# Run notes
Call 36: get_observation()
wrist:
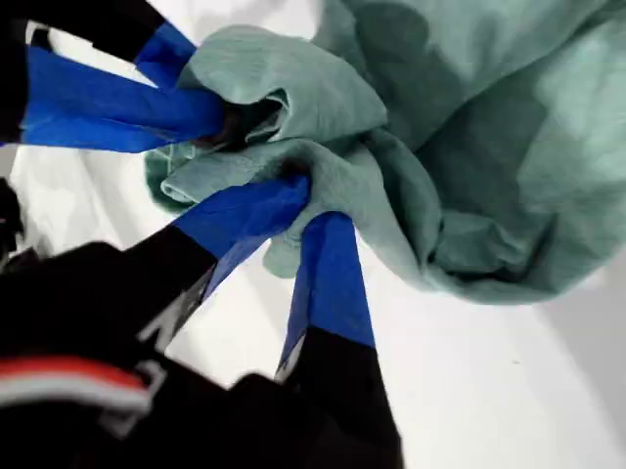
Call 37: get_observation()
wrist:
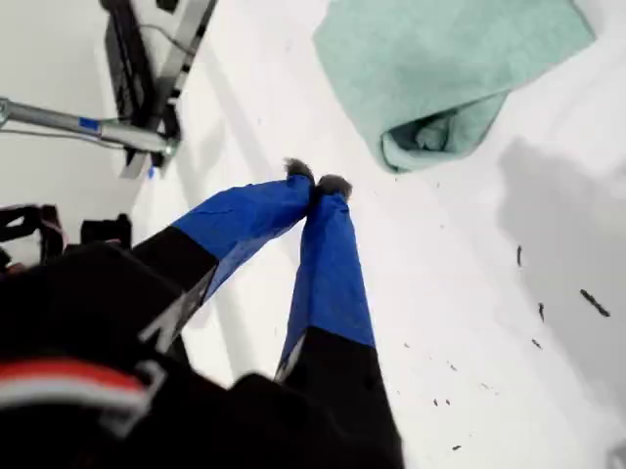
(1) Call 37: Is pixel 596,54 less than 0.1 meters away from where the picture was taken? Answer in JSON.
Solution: {"estimate": false}
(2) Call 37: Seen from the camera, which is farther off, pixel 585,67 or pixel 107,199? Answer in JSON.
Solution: {"estimate": "pixel 107,199"}
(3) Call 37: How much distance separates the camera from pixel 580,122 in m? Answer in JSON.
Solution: {"estimate_m": 0.257}
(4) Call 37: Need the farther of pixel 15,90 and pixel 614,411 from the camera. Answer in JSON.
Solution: {"estimate": "pixel 15,90"}
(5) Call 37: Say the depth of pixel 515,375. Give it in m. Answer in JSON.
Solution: {"estimate_m": 0.270}
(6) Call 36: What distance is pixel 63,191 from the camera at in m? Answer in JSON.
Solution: {"estimate_m": 0.642}
